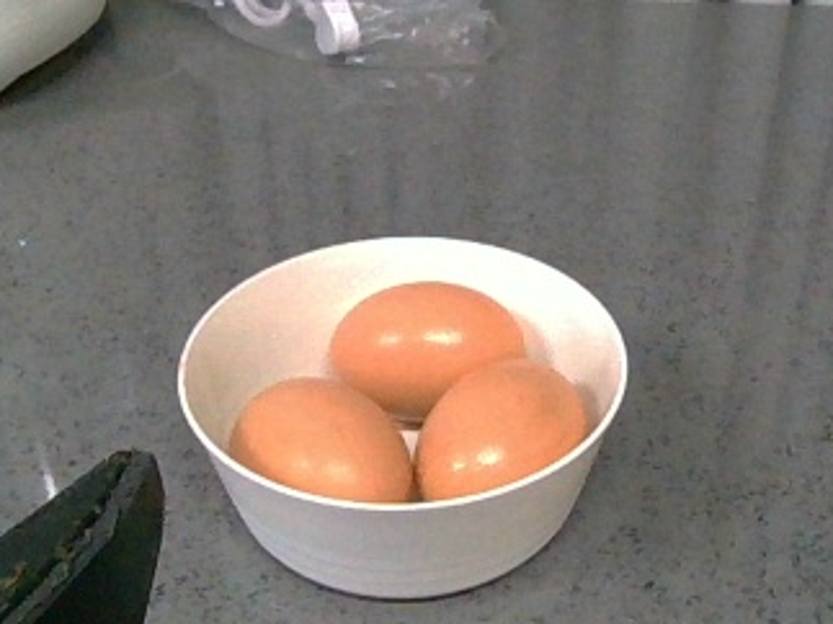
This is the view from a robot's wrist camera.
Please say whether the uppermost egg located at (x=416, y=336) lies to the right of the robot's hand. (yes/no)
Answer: no
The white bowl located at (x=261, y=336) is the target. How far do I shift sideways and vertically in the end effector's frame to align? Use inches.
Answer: 2.8 to the left / 4.0 down
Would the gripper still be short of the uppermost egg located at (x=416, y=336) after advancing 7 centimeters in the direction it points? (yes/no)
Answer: yes
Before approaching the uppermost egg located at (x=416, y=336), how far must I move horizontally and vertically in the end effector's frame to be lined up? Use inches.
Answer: 1.0 to the left / 3.8 down
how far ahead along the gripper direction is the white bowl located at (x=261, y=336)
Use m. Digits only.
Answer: 0.174
